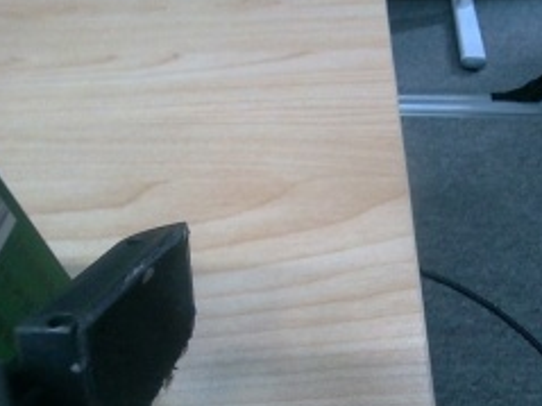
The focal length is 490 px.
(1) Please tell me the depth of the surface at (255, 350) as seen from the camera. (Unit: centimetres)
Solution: 13.5
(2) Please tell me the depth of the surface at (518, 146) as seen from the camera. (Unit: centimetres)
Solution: 110.5
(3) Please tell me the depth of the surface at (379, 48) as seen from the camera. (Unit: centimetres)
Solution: 25.1
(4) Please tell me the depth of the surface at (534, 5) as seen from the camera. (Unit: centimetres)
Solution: 162.1
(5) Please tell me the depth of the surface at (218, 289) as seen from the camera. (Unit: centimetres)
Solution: 15.2
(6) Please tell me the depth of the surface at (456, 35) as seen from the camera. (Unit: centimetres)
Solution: 149.7
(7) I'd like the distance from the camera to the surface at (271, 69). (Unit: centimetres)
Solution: 24.6
